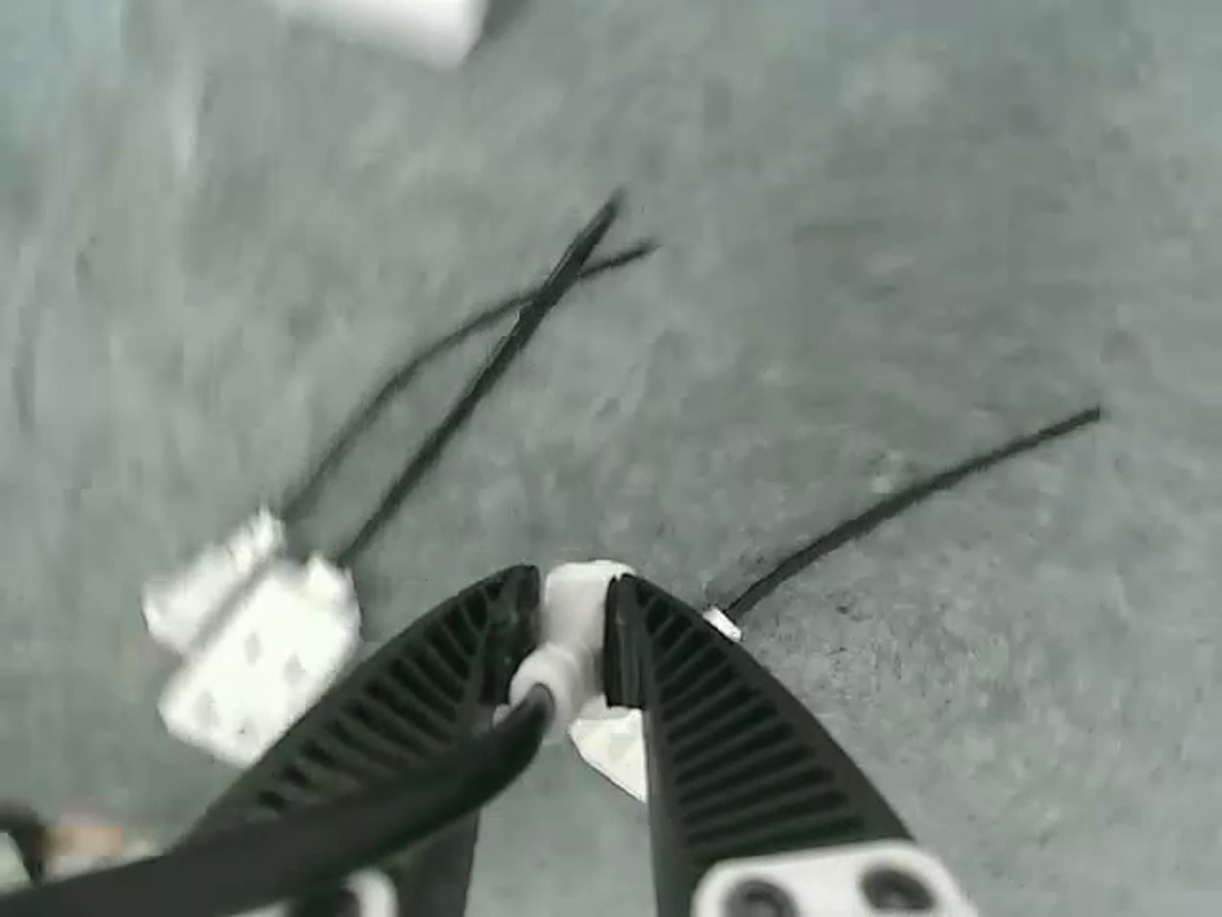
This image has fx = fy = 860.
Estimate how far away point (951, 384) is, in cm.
26.3
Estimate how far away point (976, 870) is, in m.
0.301
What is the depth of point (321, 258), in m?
0.223
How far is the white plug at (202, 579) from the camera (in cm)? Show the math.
True size ~ 4.4 cm
Endpoints: (151, 635), (267, 511)
Size in the image = sqrt((267 - 151)**2 + (635 - 511)**2) = 170 px
Distance from the camera = focal length * true size / size in the image = 860 * 4.4 / 170 = 22.3 cm
